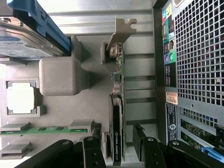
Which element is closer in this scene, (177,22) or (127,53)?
(177,22)

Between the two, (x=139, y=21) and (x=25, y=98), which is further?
(x=139, y=21)

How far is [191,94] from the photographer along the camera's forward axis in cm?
16.2

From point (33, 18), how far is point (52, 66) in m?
0.04

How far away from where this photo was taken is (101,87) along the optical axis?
243mm

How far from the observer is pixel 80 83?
0.11m

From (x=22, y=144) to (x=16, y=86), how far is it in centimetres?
10.1

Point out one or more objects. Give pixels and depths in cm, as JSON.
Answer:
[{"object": "gpu", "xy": [119, 87], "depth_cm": 17.0}]

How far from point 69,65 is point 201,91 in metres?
0.13

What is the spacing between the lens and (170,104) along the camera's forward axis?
0.23 m

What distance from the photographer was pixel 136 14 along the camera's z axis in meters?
0.24

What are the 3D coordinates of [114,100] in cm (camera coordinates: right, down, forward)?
(0.3, 1.9, 17.2)

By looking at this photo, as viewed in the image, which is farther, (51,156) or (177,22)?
(177,22)

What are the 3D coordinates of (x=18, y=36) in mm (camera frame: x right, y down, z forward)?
(-80, -43, 117)

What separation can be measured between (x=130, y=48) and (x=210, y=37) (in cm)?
13.3

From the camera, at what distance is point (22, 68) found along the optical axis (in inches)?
9.20

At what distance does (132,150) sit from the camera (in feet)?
0.82

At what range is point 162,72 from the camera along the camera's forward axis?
0.23 metres
